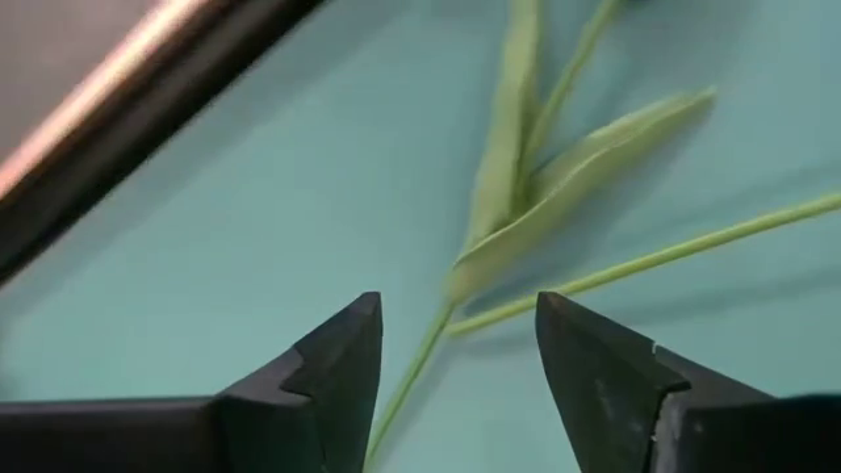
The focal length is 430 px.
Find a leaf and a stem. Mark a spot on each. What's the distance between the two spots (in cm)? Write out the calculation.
Leaf: at (628, 138), depth ≈ 13.4 cm
Stem: at (775, 218), depth ≈ 13.0 cm
Difference across the image ≈ 5.0 cm
Depth difference = 13.4 - 13.0 = 0.4 cm
Total distance = sqrt(difference across the image^2 + depth difference^2) = sqrt(5.0^2 + 0.4^2) = 5.0 cm
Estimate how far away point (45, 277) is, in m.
0.209
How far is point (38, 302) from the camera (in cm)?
21.2
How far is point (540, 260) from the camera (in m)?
0.150
